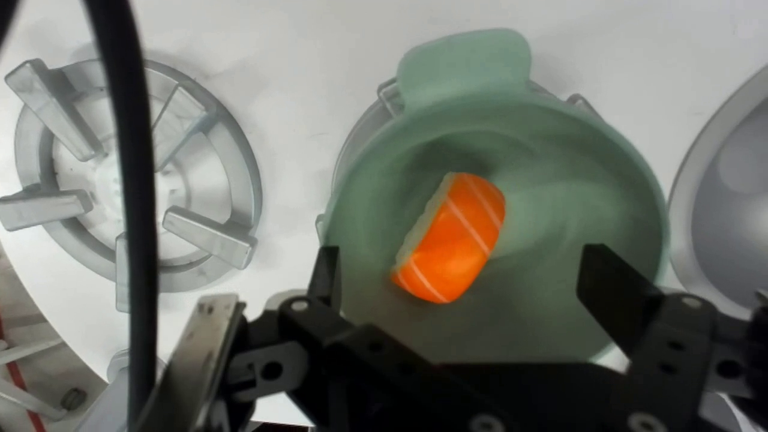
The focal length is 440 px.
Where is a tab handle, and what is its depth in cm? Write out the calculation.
Location: (465, 69)
Opposite edges: (396, 80), (530, 55)
Span in the image = √((530 − 396)² + (80 − 55)²) = 136 px
Actual span ≈ 3.8 cm
Depth = focal length × actual span ÷ span in the image = 440 × 3.8 ÷ 136 = 12.3 cm
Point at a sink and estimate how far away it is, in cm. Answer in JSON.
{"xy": [732, 198], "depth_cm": 21.9}
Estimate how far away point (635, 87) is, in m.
0.20
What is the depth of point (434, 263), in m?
0.17
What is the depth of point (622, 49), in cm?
19.2
